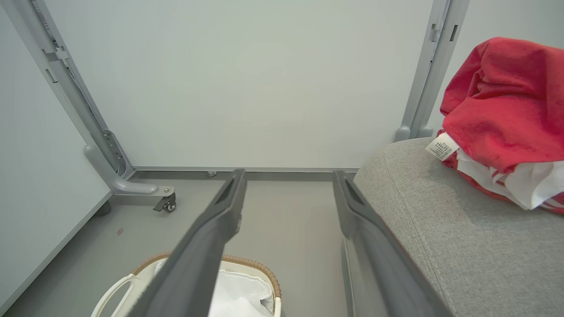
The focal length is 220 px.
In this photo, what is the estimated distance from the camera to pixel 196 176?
0.880 meters

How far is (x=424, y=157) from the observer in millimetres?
328

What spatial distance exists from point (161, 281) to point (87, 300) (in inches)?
28.01

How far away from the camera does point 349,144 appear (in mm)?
690

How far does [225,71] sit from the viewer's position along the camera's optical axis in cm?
59.2

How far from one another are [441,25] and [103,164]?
100.2 cm

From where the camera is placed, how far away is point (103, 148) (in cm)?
71.5

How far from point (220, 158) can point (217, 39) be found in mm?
378

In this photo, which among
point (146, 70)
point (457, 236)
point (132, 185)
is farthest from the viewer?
point (132, 185)

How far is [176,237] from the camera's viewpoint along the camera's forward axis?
2.111 ft

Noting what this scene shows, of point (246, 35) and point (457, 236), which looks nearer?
point (457, 236)

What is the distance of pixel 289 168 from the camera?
76.8 cm

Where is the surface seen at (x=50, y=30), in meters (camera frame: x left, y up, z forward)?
(0.619, 0.341, 0.534)

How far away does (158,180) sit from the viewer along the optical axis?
0.871m

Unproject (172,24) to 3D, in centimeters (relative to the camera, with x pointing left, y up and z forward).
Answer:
(27.4, 33.5, 53.1)

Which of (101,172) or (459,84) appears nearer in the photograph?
(459,84)

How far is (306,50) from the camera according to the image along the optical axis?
1.794 ft

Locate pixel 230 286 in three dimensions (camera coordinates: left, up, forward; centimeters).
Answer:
(10.4, -26.5, 43.9)

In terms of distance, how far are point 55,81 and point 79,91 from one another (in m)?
0.108

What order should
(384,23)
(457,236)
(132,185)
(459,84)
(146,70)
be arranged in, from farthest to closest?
(132,185) > (146,70) > (384,23) > (459,84) > (457,236)

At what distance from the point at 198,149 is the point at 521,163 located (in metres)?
0.761

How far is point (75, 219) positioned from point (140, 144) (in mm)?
293

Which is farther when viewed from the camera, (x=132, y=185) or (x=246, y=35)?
(x=132, y=185)
